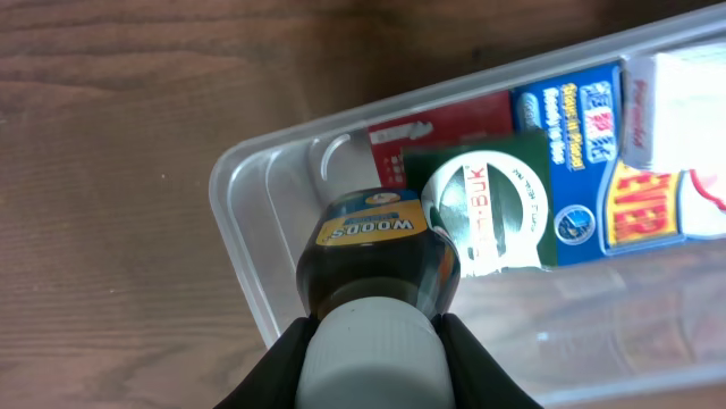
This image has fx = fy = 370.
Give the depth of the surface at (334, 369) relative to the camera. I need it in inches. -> 2.6 inches
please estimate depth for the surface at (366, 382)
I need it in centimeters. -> 6.4 centimeters
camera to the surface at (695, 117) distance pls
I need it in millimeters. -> 149 millimeters
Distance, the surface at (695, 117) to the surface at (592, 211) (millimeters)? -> 60 millimeters
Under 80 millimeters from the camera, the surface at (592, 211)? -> No
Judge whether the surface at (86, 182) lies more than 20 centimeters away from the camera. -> Yes
